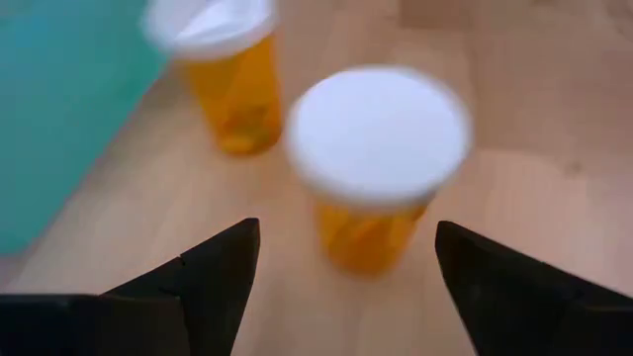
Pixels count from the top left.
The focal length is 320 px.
Measured sideways from the fingers, the position of the teal bin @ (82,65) is 11.9cm left.
Measured sideways from the fingers, the position of the white cap @ (379,129) is 0.7cm right.
The axial distance from the jaws to the teal bin is 5.7cm.
